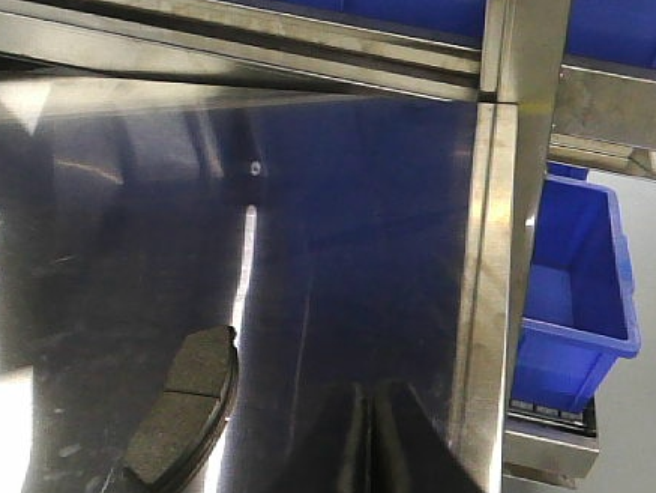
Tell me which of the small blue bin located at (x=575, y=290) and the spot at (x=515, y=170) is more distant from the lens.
small blue bin located at (x=575, y=290)
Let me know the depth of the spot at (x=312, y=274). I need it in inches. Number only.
18.9
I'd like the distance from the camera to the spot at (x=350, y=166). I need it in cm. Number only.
57.3
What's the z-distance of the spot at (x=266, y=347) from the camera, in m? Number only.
0.431
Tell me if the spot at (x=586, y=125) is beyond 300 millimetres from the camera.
Yep.
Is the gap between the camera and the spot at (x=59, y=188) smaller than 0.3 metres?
Nope.
